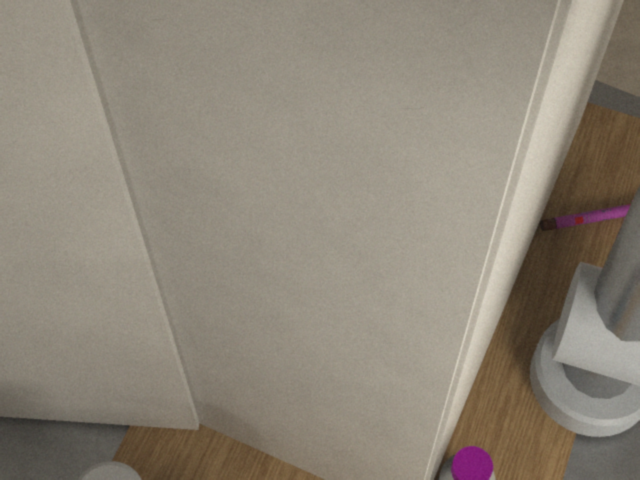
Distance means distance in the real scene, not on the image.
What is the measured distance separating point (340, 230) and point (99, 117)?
129 millimetres

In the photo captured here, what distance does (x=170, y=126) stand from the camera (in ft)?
1.61

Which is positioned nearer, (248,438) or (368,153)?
(368,153)

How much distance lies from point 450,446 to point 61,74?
0.53 metres

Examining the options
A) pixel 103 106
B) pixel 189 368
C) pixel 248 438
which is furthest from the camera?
pixel 248 438

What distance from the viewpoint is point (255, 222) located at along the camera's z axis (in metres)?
0.54

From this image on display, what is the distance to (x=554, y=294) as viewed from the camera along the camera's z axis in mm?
955

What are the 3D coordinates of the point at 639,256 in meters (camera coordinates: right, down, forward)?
(0.219, 0.011, 0.706)

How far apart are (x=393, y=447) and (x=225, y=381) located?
13.6cm

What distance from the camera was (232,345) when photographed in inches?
27.55

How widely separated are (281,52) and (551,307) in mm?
605

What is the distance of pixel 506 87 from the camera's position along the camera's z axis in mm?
365

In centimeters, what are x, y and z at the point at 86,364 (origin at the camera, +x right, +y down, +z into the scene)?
(-17.6, 9.4, 77.7)

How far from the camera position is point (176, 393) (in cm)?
81.6

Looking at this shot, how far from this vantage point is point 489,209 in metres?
0.43

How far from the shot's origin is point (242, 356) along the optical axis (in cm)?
70.9

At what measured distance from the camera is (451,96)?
38.2 centimetres

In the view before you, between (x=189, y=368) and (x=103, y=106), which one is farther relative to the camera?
(x=189, y=368)

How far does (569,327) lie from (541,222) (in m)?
0.22

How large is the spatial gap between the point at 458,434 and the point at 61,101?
20.50 inches

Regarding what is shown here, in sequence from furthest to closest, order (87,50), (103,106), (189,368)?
(189,368) → (103,106) → (87,50)

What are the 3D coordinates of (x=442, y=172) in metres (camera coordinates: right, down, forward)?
(0.050, -0.028, 0.425)

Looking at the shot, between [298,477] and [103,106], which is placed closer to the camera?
[103,106]
